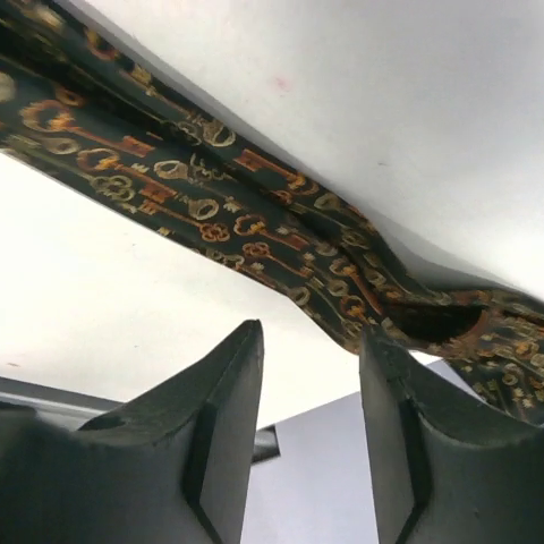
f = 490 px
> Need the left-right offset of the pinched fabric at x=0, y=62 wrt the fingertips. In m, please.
Left: 0.068 m
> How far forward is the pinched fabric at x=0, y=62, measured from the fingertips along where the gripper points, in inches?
About 0.9 in
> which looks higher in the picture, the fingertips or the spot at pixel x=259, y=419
The fingertips
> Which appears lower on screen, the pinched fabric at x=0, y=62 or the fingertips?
The fingertips
